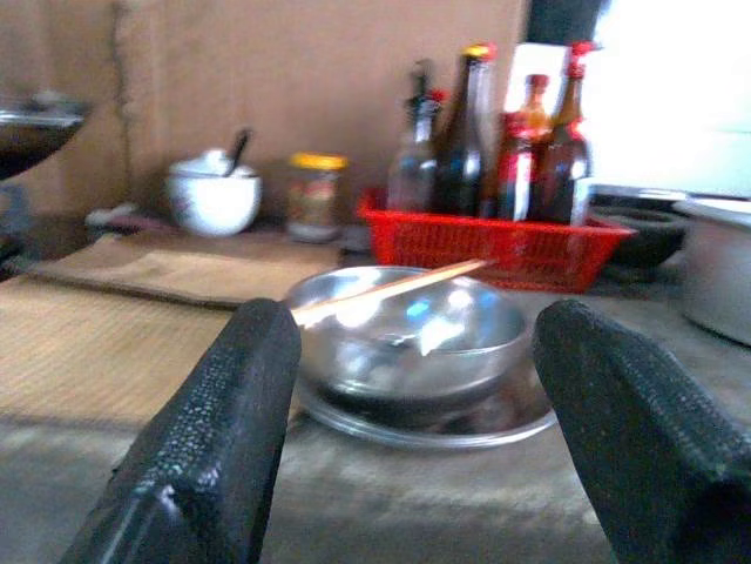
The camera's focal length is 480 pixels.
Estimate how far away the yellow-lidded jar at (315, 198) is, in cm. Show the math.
Actual size ≈ 11.7 cm
Endpoints: (314, 241), (318, 153)
Size in the image = √((318 - 314)² + (241 - 153)²) = 88 px
Distance from the camera = focal length × actual size / size in the image = 480 × 11.7 / 88 = 63.8 cm
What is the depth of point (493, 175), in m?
0.557
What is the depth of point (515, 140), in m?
0.537
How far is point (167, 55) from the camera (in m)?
0.664
